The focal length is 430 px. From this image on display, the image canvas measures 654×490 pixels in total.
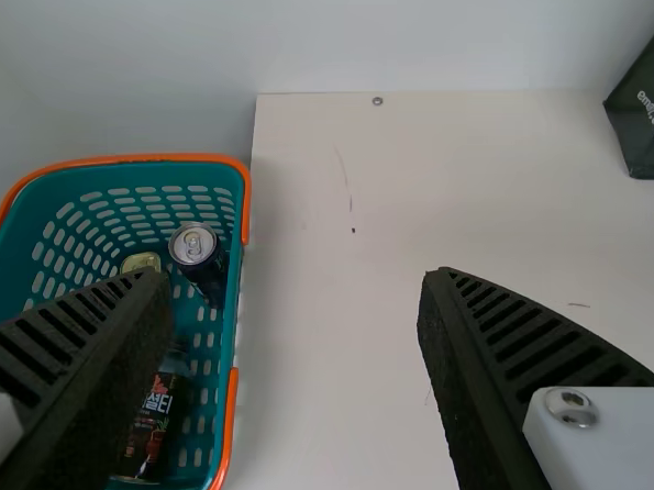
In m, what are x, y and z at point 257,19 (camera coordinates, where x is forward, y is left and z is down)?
(0.507, 0.083, -0.270)

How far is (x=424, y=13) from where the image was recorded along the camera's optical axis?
50.3cm

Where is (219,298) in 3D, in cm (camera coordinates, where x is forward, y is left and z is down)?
(56.5, 14.2, 7.0)

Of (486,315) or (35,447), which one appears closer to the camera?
(35,447)

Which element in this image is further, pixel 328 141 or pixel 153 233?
pixel 153 233

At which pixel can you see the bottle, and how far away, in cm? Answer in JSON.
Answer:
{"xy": [154, 422], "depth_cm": 48.0}

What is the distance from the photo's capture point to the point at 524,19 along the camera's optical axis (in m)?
0.510

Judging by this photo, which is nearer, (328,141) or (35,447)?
(35,447)

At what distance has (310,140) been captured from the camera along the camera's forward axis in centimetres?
56.9

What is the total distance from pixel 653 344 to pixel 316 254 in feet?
1.193

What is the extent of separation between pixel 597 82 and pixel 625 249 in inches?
10.24

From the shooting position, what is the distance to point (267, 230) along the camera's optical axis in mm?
509

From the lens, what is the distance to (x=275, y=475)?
15.44 inches

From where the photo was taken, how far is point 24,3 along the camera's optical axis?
48.4cm

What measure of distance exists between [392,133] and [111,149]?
18.09 inches

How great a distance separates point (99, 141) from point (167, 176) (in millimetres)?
244

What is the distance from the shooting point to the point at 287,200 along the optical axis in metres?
0.527

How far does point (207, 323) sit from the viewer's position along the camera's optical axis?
60.1 centimetres

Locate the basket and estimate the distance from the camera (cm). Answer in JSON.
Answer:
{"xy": [231, 300], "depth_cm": 39.9}
